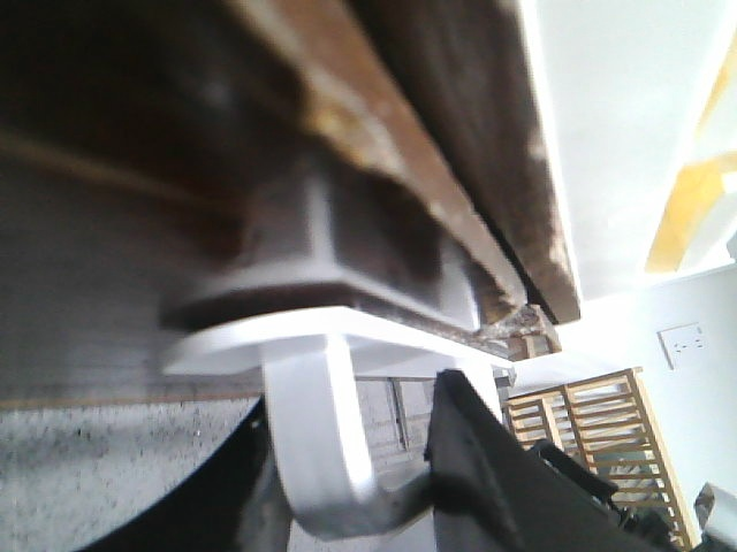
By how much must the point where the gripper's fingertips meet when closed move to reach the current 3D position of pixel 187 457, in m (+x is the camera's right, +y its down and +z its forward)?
(-0.097, 0.076, 0.190)

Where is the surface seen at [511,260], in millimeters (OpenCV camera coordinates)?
(32, 2, 126)

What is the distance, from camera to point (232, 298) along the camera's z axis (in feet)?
0.28

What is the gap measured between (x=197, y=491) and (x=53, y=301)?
0.102 feet

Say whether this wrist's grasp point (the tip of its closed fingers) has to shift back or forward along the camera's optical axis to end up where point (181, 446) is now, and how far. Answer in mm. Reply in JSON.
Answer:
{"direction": "forward", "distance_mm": 188}

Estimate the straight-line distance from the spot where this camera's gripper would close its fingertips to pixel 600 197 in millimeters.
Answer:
69

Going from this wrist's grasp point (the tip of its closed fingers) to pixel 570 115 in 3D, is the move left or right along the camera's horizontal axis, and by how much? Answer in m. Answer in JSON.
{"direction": "right", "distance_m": 0.030}

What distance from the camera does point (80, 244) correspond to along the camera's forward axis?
0.06 m

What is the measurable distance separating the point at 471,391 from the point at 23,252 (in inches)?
2.95

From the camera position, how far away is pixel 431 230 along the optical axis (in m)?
0.09

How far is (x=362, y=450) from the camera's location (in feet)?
0.28

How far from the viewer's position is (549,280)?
158mm

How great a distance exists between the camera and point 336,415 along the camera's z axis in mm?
83

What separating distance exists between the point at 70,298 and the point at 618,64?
0.08 metres

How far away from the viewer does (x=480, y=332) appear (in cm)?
18.1

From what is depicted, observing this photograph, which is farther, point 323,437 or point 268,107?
point 323,437

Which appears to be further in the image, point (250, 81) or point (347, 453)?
point (347, 453)

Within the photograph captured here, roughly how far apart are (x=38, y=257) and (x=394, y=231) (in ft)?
0.14

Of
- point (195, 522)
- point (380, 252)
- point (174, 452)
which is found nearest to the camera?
point (195, 522)

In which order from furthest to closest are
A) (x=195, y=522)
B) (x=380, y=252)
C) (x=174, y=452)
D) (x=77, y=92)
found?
(x=174, y=452) → (x=380, y=252) → (x=195, y=522) → (x=77, y=92)

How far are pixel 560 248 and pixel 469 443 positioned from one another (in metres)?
0.07

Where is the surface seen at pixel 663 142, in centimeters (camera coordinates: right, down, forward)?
(5.6, -2.1, 10.9)

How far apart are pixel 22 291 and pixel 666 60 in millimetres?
91

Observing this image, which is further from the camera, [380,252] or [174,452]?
[174,452]

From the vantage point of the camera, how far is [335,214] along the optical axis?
71mm

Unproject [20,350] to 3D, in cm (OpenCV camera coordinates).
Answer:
(-5.5, 1.5, 9.0)

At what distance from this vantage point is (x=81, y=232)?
0.06 meters
